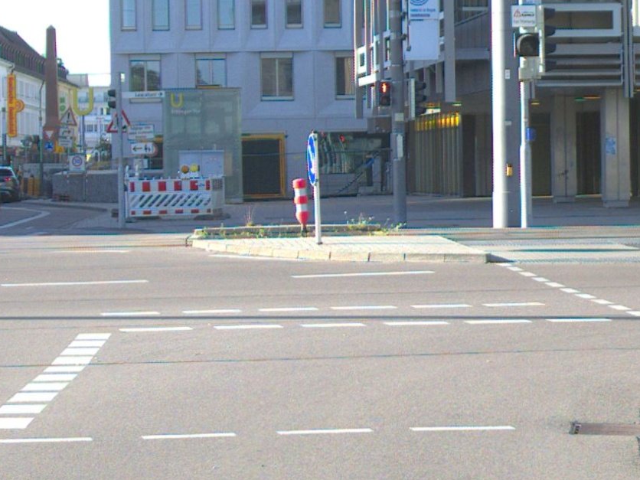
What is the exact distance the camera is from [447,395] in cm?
1536

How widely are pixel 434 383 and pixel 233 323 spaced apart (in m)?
5.47

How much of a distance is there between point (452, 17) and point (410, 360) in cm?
4910

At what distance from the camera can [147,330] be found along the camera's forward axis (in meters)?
20.5

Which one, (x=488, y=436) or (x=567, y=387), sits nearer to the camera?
(x=488, y=436)

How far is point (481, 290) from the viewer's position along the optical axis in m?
24.8

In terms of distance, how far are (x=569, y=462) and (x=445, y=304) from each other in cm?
1111

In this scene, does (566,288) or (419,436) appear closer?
(419,436)

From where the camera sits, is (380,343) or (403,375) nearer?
(403,375)

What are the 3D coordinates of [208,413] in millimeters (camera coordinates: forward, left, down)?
(14490, 612, 948)

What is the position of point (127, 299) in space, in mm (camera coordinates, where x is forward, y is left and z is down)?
(24063, 1759, 544)

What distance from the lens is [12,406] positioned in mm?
14994

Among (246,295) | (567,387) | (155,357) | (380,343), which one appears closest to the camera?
(567,387)

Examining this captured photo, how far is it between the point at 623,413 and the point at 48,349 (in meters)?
5.88

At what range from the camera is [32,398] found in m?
15.3

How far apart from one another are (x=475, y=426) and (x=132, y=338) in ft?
20.9

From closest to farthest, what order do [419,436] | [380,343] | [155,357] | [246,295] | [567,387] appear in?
[419,436] → [567,387] → [155,357] → [380,343] → [246,295]

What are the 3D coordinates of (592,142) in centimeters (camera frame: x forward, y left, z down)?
(7442, -774, -274)

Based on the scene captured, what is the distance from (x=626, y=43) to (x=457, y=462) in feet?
177

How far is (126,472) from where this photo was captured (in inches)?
473

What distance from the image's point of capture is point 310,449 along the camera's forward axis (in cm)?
1293

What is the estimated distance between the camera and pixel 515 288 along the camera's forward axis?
25.2 metres

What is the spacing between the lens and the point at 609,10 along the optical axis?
6642 cm
